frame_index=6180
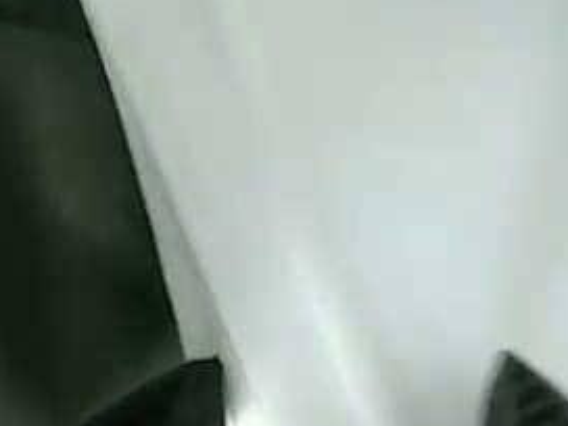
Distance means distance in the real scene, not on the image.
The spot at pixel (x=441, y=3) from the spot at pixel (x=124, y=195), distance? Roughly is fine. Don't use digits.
forty-seven millimetres

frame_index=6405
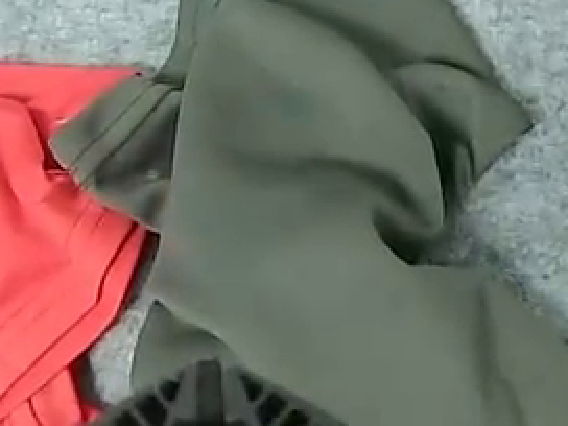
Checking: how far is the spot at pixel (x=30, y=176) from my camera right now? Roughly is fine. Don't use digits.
three hundred thirty millimetres

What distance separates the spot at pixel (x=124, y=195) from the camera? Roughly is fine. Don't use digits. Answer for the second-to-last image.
one hundred seventeen millimetres

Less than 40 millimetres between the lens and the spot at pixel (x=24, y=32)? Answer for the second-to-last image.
no

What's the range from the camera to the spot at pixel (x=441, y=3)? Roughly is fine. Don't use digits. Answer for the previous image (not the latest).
one hundred twenty millimetres

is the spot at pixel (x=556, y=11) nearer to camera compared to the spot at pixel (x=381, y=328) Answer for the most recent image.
no

